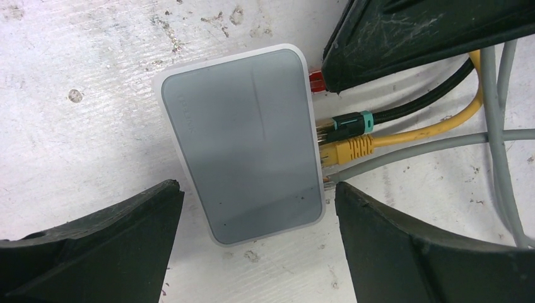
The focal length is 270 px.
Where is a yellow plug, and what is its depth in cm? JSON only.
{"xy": [340, 151], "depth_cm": 15.2}
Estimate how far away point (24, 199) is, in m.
0.151
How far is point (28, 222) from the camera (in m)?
0.154
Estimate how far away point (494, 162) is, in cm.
21.7
